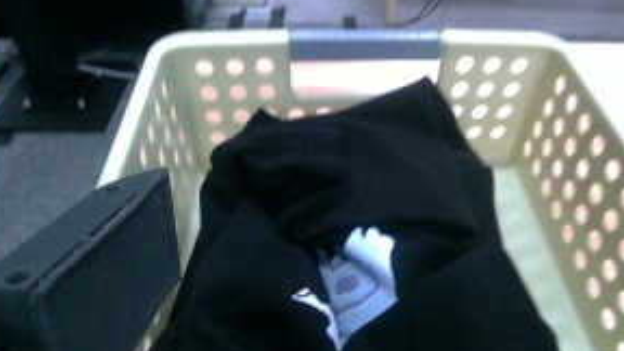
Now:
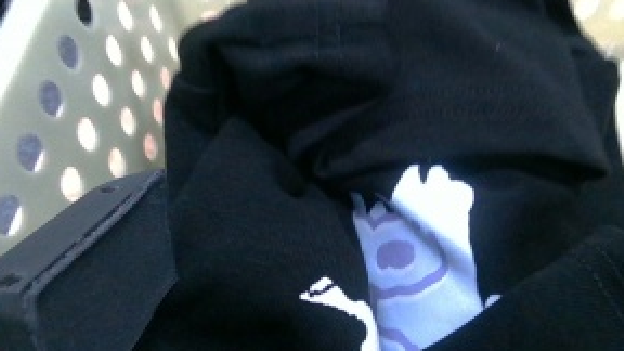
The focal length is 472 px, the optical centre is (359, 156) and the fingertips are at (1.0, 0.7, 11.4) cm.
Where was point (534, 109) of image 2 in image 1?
[429, 194]
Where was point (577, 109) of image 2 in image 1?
[457, 194]
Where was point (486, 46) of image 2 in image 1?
[401, 156]
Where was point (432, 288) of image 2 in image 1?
[369, 300]
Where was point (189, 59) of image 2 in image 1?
[220, 162]
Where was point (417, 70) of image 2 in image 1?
[359, 170]
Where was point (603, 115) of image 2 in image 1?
[479, 200]
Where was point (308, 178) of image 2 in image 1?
[291, 239]
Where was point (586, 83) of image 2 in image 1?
[465, 180]
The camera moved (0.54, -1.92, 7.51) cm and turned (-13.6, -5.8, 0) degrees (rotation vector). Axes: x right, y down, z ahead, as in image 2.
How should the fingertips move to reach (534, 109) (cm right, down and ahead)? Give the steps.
Same point in image 1: (429, 194)
Lens distortion: small
With the camera's turn undone = (429, 194) rotated by (13.6, 5.8, 0) degrees = (480, 81)
Parallax in x = 480 − 534 = -54 px
Pixels from centre = 480 − 359 = 121 px
Depth = (focal length × move right − pixels from centre × move ahead) ÷ parallax = (472 × 0.54 − 121 × 7.51) ÷ (-54) = (254.88 − 908.71) ÷ (-54) = -653.83 ÷ (-54) = 12.1 cm
Right of the camera = (x − centre x) × depth ÷ focal length = (534 − 359) × 12.1 ÷ 472 = 4.5 cm
Down from the camera = (y − centre y) × depth ÷ focal length = (109 − 156) × 12.1 ÷ 472 = -1.2 cm
From the fingertips = (right, down, depth) − fingertips = (4.5, -1.2, 12.1) − (1.0, 0.7, 11.4) = (3.5, -1.9, 0.7) cm
Would the fingertips close on that exact spot? maybe
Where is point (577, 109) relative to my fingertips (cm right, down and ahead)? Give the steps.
Same point in image 1: (457, 194)
Lens distortion: small
With the camera's turn undone = (457, 194) rotated by (13.6, 5.8, 0) degrees = (509, 81)
Parallax in x = 509 − 577 = -68 px
Pixels from centre = 509 − 359 = 150 px
Depth = (focal length × move right − pixels from centre × move ahead) ÷ parallax = (472 × 0.54 − 150 × 7.51) ÷ (-68) = (254.88 − 1126.5) ÷ (-68) = -871.62 ÷ (-68) = 12.8 cm
Right of the camera = (x − centre x) × depth ÷ focal length = (577 − 359) × 12.8 ÷ 472 = 5.9 cm
Down from the camera = (y − centre y) × depth ÷ focal length = (109 − 156) × 12.8 ÷ 472 = -1.3 cm
From the fingertips = (right, down, depth) − fingertips = (5.9, -1.3, 12.8) − (1.0, 0.7, 11.4) = (4.9, -2.0, 1.4) cm
Would the fingertips close on that exact spot? no
